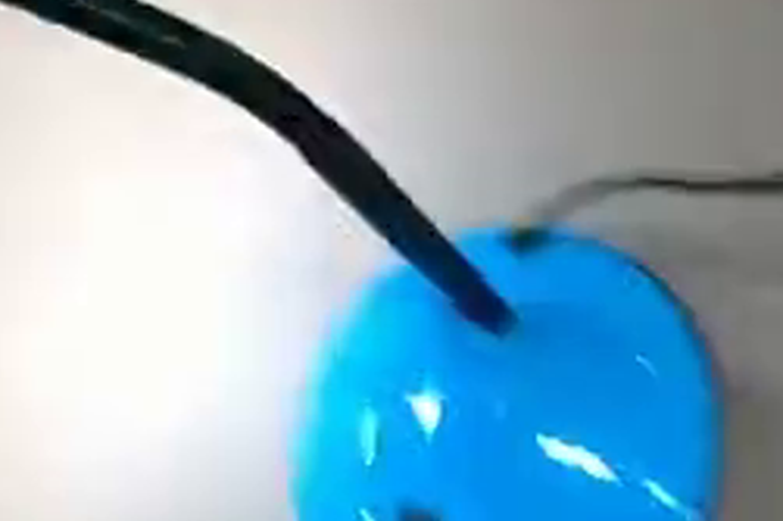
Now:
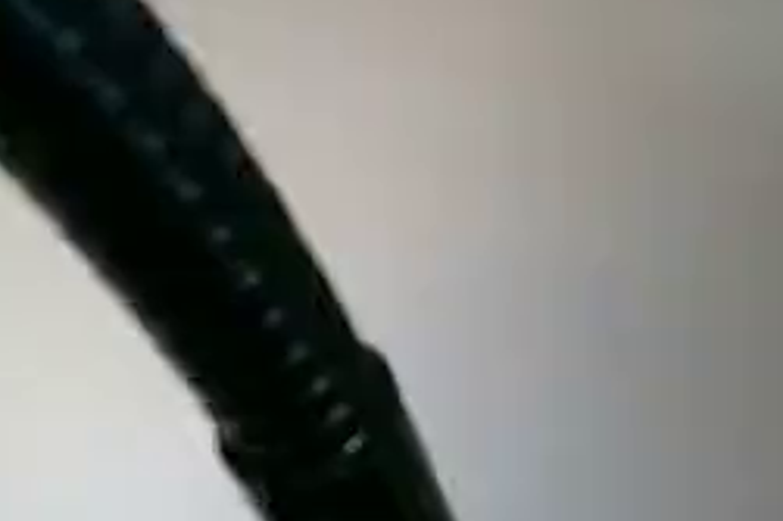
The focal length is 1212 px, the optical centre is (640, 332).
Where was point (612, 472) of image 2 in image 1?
[484, 142]
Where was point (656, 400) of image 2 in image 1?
[500, 97]
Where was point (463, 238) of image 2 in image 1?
[371, 25]
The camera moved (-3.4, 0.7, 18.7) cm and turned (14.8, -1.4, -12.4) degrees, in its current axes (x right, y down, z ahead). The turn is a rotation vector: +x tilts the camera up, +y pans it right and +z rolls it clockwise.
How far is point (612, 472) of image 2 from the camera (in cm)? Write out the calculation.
Match in image 1: (484, 142)
Lens distortion: small
With the camera's turn undone = (484, 142) rotated by (-14.8, 1.4, 12.4) degrees = (526, 429)
Disparity in x = 526 - 612 = -86 px
Pixels from centre = 526 - 640 = -114 px
Depth = (focal length × move right - pixels from centre × move ahead) / disparity = (1212 × (-3.4) - (-114) × 18.7) / (-86) = (-4120.8 - (-2131.8)) / (-86) = -1989 / (-86) = 23.1 cm
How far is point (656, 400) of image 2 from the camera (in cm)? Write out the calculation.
Match in image 1: (500, 97)
Lens distortion: small
With the camera's turn undone = (500, 97) rotated by (-14.8, 1.4, 12.4) degrees = (551, 390)
Disparity in x = 551 - 656 = -105 px
Pixels from centre = 551 - 640 = -89 px
Depth = (focal length × move right - pixels from centre × move ahead) / disparity = (1212 × (-3.4) - (-89) × 18.7) / (-105) = (-4120.8 - (-1664.3)) / (-105) = -2456.5 / (-105) = 23.4 cm
